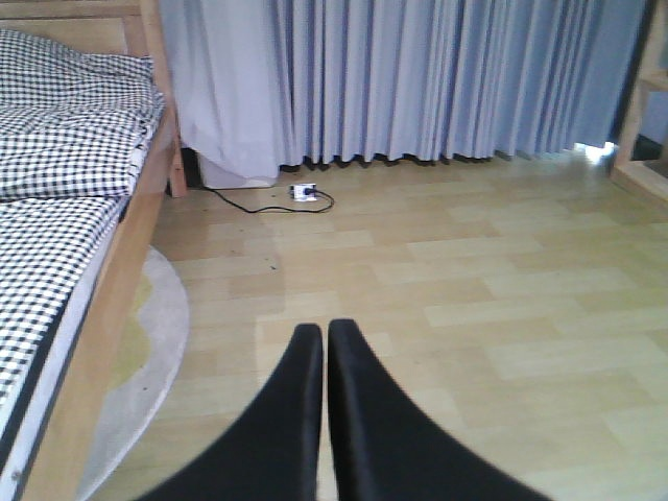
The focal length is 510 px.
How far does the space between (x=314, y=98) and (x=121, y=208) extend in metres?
1.295

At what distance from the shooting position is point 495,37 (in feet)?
7.577

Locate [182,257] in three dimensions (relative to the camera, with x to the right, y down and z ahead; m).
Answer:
(-0.507, 0.101, 1.839)

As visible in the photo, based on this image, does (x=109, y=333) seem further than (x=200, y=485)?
Yes

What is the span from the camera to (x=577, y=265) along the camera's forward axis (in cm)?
181.6

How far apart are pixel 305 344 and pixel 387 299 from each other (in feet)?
5.118

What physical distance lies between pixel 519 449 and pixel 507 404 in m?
0.128

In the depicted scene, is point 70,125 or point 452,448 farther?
point 70,125

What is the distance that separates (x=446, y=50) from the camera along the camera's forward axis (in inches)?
90.47

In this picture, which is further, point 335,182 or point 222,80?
point 335,182

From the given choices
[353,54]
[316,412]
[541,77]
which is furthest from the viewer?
[541,77]

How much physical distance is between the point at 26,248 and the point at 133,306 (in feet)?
2.093

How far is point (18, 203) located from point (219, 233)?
2.976 ft

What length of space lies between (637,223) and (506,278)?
73.6cm

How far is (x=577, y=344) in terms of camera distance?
1469mm

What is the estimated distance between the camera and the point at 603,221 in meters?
2.086

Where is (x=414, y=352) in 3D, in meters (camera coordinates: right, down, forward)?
(0.250, 0.342, 1.435)

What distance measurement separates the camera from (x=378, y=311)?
1587 mm

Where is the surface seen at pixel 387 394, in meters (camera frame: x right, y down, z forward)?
(0.011, 0.028, 0.086)

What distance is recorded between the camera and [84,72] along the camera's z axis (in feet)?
5.935

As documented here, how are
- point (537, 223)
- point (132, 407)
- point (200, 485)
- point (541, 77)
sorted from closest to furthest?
point (200, 485), point (132, 407), point (537, 223), point (541, 77)

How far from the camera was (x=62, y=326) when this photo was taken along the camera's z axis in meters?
0.849

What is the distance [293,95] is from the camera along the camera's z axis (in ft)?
7.581
